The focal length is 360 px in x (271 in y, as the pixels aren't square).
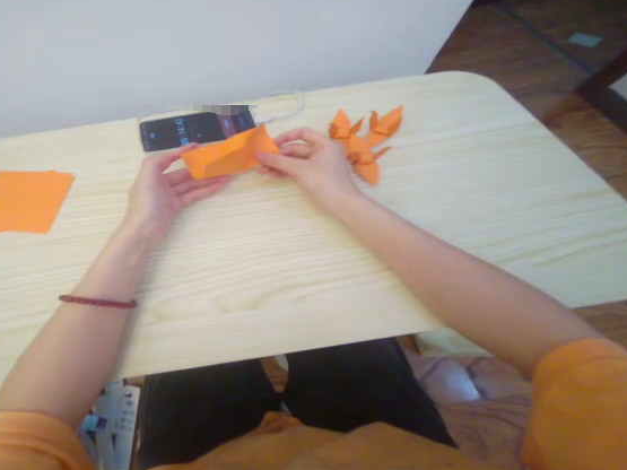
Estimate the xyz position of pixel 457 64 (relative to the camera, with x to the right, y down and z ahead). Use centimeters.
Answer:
(56.1, -91.9, 156.1)

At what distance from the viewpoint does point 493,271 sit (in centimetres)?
32.9

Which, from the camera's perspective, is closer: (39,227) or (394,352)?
(39,227)

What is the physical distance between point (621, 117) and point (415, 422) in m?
1.667

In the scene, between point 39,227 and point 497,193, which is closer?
point 39,227

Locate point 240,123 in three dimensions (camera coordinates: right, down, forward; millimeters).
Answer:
(-88, -185, 425)

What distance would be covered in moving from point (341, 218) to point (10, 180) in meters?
0.385

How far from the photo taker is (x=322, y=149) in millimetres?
364

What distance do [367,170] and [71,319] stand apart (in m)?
0.348

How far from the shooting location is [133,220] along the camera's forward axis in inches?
11.12

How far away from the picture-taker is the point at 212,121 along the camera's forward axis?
42.2cm

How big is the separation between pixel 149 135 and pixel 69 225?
0.175 metres

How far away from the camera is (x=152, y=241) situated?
0.309m

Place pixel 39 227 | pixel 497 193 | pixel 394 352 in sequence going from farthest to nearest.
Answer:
1. pixel 394 352
2. pixel 497 193
3. pixel 39 227

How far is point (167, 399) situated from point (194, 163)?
0.356 meters

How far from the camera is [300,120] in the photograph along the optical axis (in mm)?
452

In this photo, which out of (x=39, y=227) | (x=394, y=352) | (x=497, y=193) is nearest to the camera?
(x=39, y=227)

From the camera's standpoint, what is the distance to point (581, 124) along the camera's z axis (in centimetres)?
157.6

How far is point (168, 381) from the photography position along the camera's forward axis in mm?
421

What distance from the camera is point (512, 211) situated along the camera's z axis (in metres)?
0.434

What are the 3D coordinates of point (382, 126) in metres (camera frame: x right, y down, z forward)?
(0.077, -0.169, 0.439)

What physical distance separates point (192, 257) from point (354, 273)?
15.6 centimetres
